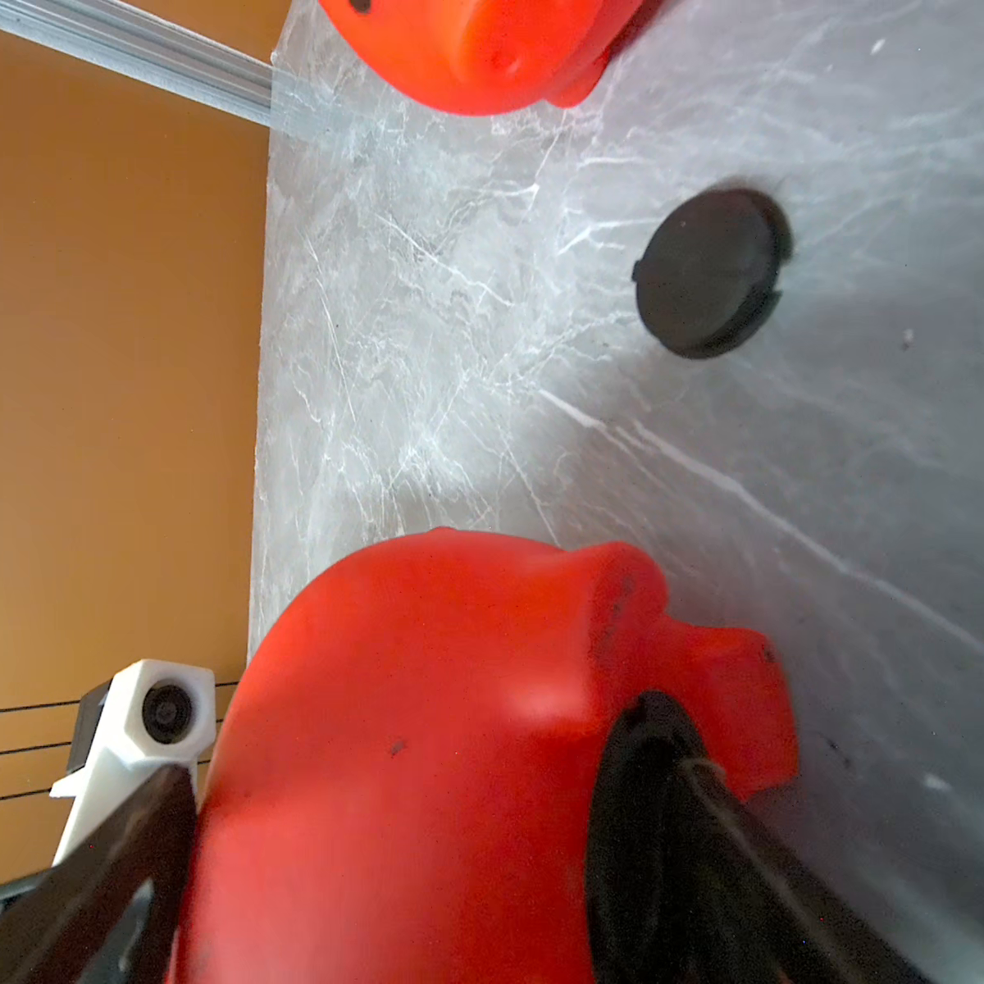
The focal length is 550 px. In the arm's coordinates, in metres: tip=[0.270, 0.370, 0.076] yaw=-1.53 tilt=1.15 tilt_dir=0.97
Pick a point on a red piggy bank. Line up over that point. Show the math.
Red piggy bank: pixel (474, 56)
Going straight down, the gripper lands at: (436, 795)
Gap right in the image ≈ -0.005 m, after correcting for the viewing angle (in raw pixels, the point is right of the landing spot)
Gap up in the image ≈ 0.139 m
Image right, in the arm's axes = (cos(yaw), sin(yaw)) = (cos(-1.53), sin(-1.53)) = (0.041, -0.999)
Image up, in the arm's axes = (-sin(yaw), cos(yaw)) = (0.999, 0.041)
Move = gap right × image right + gap up × image up = -0.005 × (0.041, -0.999) + 0.139 × (0.999, 0.041) = (0.139, 0.011) m
Target = tip + move = (0.270, 0.370) + (0.139, 0.011) = (0.409, 0.381) m
Distance to move = √(0.139² + 0.011²) = 0.139 m
Lined up before the move (within 0.02 m)? 0.139 ≥ 0.02, so no
